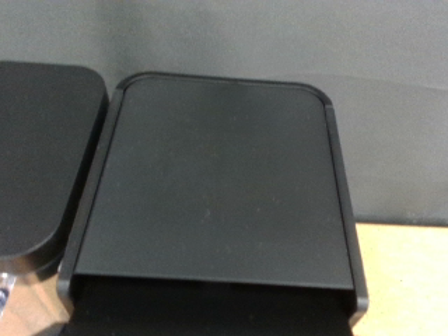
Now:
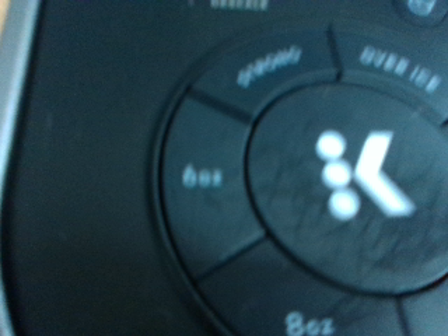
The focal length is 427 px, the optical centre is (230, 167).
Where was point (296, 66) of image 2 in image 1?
out of view
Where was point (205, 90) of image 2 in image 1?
out of view
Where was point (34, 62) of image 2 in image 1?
out of view
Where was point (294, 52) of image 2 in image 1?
out of view
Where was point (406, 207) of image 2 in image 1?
out of view
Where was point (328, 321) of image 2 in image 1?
out of view
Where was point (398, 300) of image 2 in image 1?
out of view
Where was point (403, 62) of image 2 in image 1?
out of view
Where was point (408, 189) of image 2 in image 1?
out of view
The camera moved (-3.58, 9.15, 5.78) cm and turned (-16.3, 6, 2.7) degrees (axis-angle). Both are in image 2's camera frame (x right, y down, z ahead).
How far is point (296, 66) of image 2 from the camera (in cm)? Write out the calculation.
In image 1: out of view, so can't triangulate
Estimated depth: about 8.1 cm
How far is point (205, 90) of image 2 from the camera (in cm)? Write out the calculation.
In image 1: out of view, so can't triangulate
Estimated depth: about 7.5 cm
